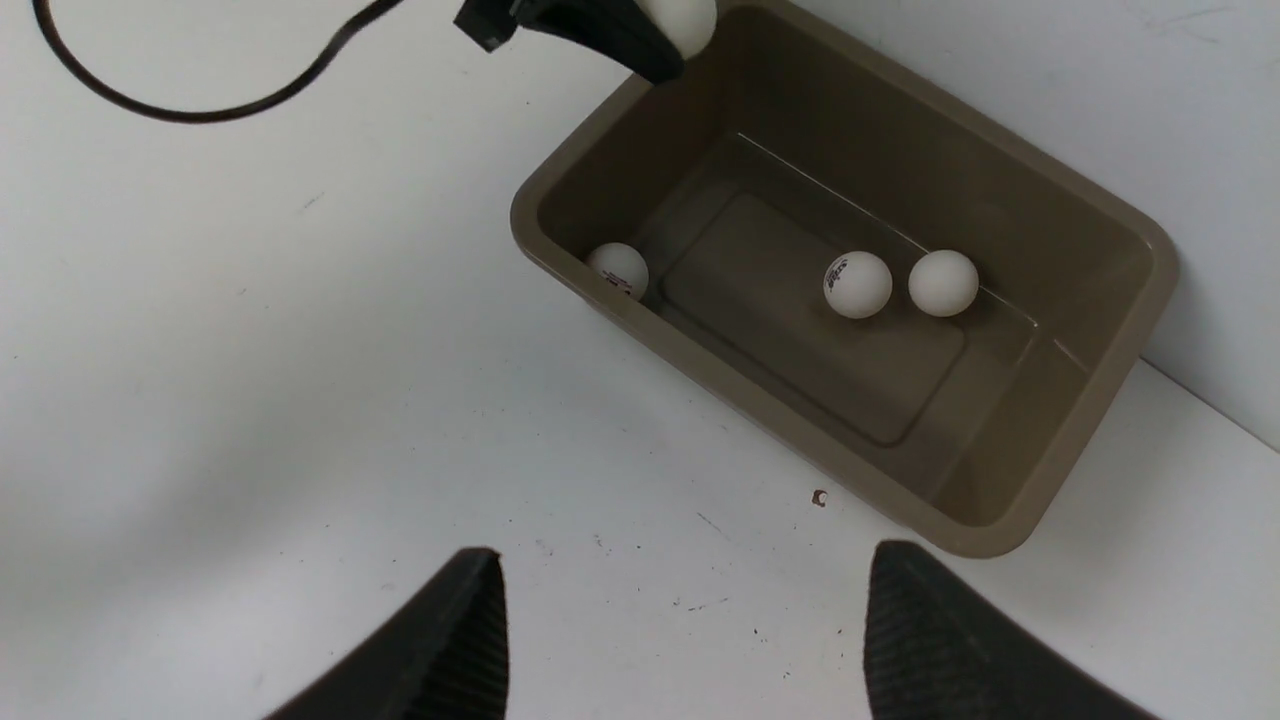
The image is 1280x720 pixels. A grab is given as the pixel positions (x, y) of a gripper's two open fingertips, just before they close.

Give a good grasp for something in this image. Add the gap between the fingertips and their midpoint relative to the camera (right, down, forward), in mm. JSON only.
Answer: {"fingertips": [[805, 276], [894, 320]], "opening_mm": 61, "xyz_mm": [118, -48, 563]}

